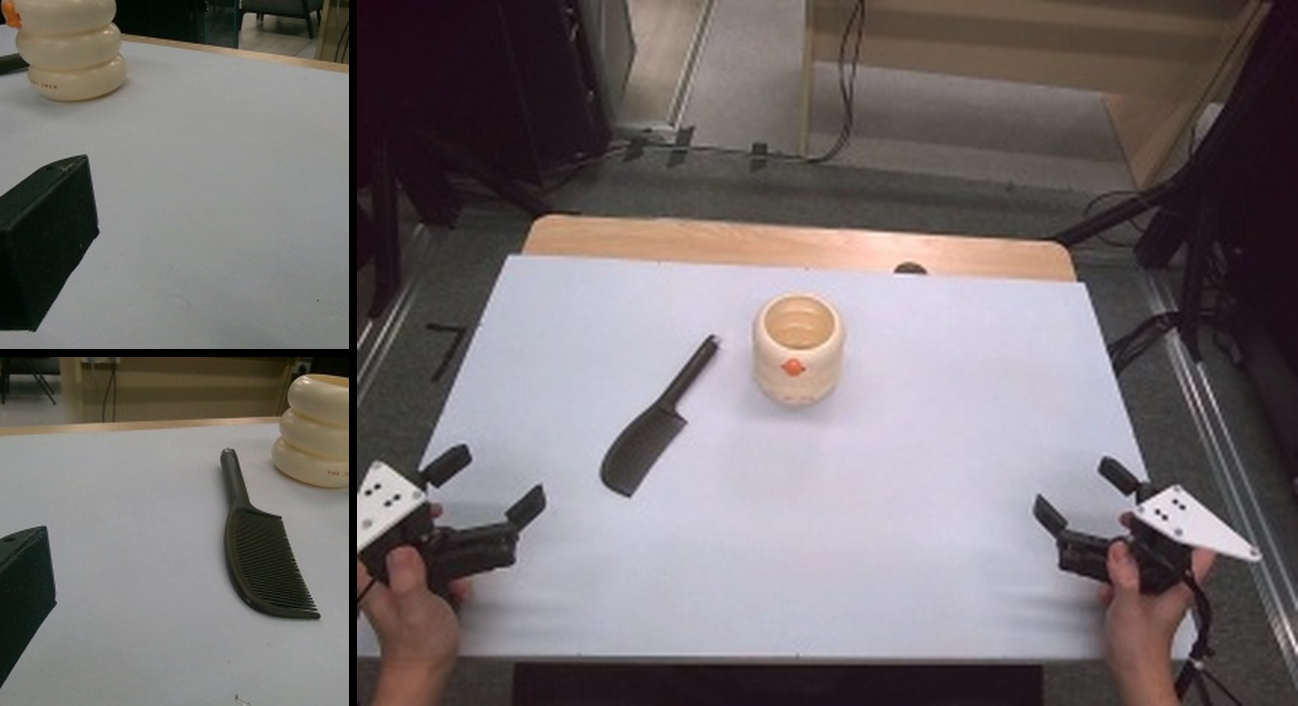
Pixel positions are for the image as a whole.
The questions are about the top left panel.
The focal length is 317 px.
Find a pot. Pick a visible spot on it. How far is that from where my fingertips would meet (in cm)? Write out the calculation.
Where the fingertips would meet: at (242, 192), depth ≈ 11.2 cm
Pot: at (70, 49), depth ≈ 29.7 cm
Forward = object depth - fingertip depth = 29.7 - 11.2 = 18.5 cm
Right of the fingertips ≈ -14.8 cm
Down from the fingertips ≈ -12.3 cm
Distance = √(forward² + right² + down²) = √(18.5² + (-14.8)² + (-12.3)²) = 26.7 cm
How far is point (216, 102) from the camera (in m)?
0.32
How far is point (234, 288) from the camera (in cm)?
15.4
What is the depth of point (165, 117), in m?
0.30
